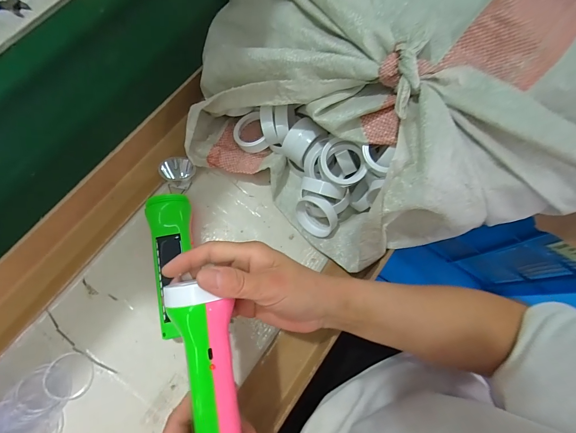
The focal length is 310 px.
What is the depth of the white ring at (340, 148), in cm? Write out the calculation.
Edge pixels: (341, 139), (341, 186)
Physical size ≈ 5.1 cm
Size in pixels = 186 − 139 = 47 px
Depth = focal length × physical size / size in pixels = 310 × 5.1 / 47 = 33.6 cm
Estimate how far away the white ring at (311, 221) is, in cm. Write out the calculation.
Edge pixels: (317, 197), (317, 237)
Physical size ≈ 4.9 cm
Size in pixels = 237 − 197 = 40 px
Depth = focal length × physical size / size in pixels = 310 × 4.9 / 40 = 38.0 cm
